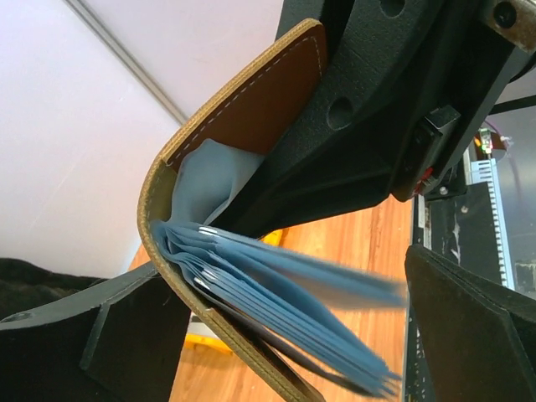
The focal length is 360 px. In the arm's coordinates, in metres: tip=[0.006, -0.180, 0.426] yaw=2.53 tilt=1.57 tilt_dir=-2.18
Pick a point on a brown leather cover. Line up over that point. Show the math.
Brown leather cover: pixel (244, 117)
Going straight down, the gripper lands at: (299, 249)
Offset right in the picture: about 0.015 m, ignoring height (the point only appears left of the landing spot because of the viewpoint)
Offset up in the picture: about 0.003 m
Picture right, in the arm's axes = (cos(yaw), sin(yaw)) = (cos(2.53), sin(2.53)) = (-0.819, 0.574)
Picture up, in the arm's axes = (-sin(yaw), cos(yaw)) = (-0.574, -0.819)
Move = offset right * picture right + offset up * picture up = 0.015 * (-0.819, 0.574) + 0.003 * (-0.574, -0.819) = (-0.014, 0.006) m
New position = tip + move = (0.006, -0.180) + (-0.014, 0.006) = (-0.008, -0.174) m
Length of the move = sqrt((-0.014)^2 + 0.006^2) = 0.015 m
Lined up before the move (within 0.02 m)? 0.015 < 0.02, so yes
